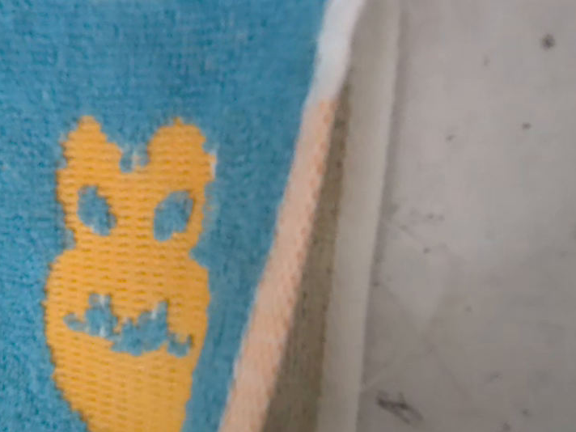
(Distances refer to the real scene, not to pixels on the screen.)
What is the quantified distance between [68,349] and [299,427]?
0.047m

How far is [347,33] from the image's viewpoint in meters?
0.083

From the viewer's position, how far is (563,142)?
0.084 meters

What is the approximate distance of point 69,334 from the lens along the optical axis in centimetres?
10.2

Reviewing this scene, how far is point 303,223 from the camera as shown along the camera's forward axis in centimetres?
8.5

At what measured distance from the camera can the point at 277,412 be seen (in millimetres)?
99

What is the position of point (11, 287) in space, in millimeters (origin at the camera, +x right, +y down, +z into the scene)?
(-56, 14, 103)

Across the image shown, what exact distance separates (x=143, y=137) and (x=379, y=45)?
4.0cm

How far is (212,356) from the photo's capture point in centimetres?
9.5

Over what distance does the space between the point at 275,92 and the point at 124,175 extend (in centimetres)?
3.0

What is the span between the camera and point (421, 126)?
3.43 inches

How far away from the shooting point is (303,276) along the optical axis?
9.4 cm

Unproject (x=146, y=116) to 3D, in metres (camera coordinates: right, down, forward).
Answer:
(-0.025, -0.016, 0.091)

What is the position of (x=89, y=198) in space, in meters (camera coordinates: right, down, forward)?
(-0.037, -0.003, 0.095)

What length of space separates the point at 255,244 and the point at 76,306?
0.126 ft

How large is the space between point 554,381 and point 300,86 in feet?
0.187

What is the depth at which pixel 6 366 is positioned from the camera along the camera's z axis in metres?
0.107

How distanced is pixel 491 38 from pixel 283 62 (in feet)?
0.096
